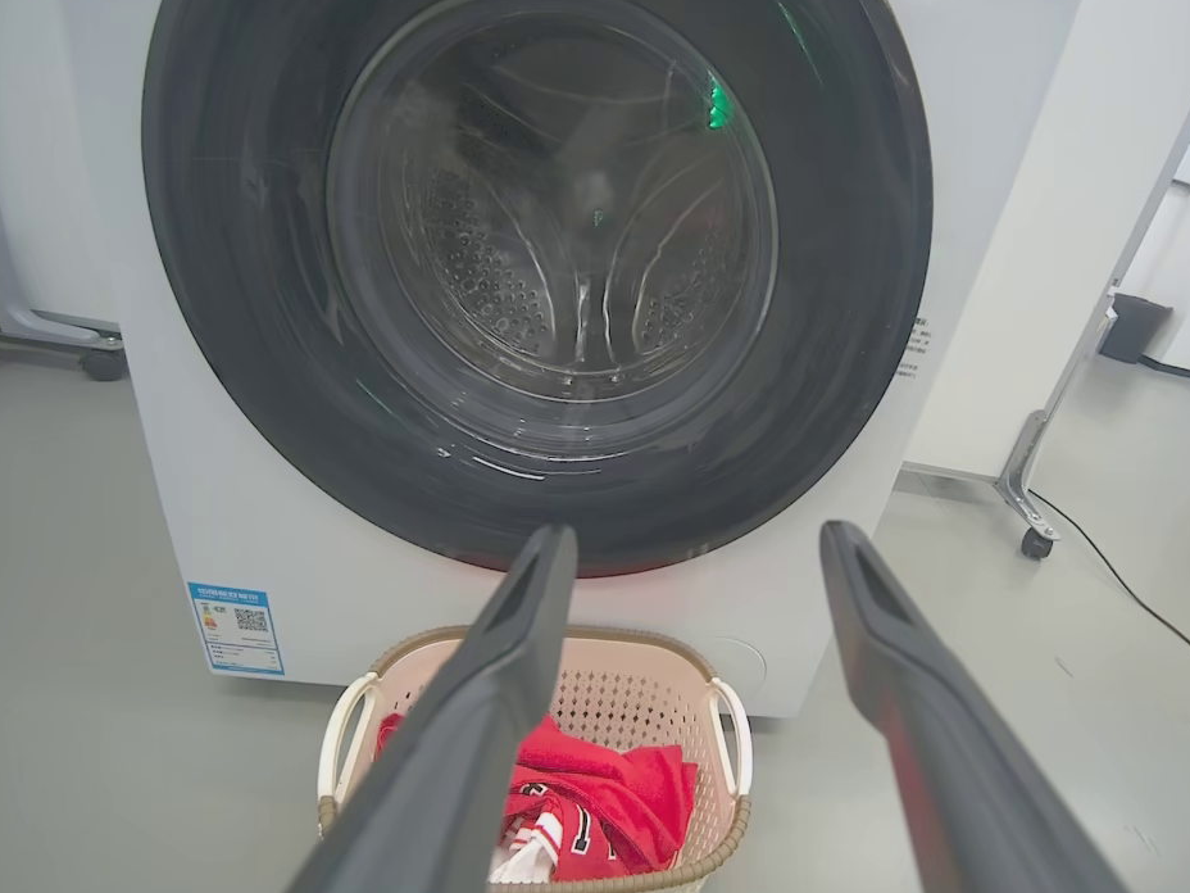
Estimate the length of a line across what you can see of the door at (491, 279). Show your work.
Physical size ≈ 45.5 cm
Opposite edges: (169, 279), (923, 279)
Apparent size = 923 - 169 = 754 px
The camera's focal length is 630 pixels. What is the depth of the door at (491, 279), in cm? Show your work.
Distance = focal length · physical size / apparent size = 630 · 45.5 / 754 = 38.0 cm
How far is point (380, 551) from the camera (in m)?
0.52
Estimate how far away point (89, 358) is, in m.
0.93
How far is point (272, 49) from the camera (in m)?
0.33
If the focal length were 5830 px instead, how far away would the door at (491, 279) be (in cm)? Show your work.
Distance = focal length · physical size / apparent size = 5830 · 45.5 / 754 = 351.8 cm
